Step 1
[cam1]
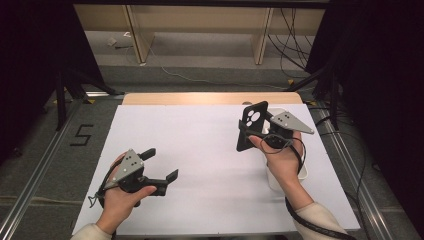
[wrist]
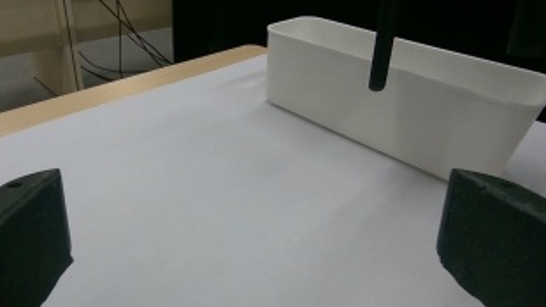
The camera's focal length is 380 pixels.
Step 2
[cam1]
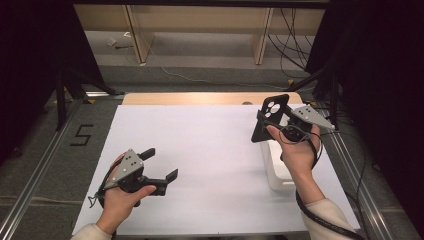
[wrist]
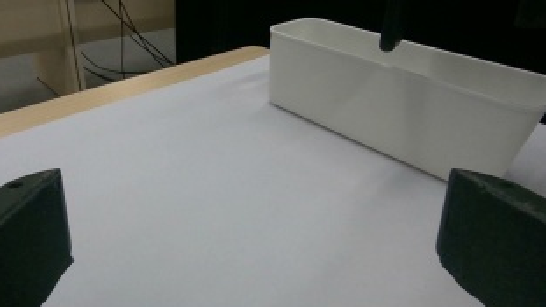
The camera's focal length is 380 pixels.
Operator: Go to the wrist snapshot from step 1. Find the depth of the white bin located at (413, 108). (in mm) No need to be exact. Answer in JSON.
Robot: {"answer_mm": 355}
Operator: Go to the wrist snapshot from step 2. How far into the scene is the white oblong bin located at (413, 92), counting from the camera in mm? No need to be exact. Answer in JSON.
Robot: {"answer_mm": 349}
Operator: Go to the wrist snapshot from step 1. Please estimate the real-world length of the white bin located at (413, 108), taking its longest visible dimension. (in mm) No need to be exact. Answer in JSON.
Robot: {"answer_mm": 260}
